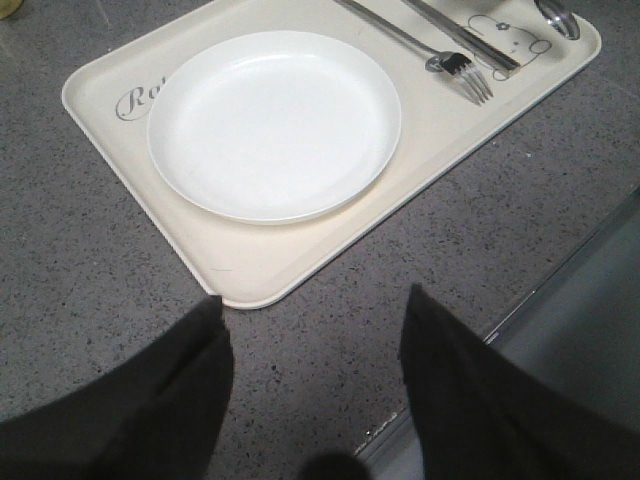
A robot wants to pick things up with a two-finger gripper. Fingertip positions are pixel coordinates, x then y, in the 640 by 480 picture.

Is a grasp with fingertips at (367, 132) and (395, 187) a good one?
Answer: No

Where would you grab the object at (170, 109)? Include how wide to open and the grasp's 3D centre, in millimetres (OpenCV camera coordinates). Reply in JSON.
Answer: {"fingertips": [[157, 195], [194, 168]], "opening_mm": 32, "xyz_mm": [-101, -25, 345]}

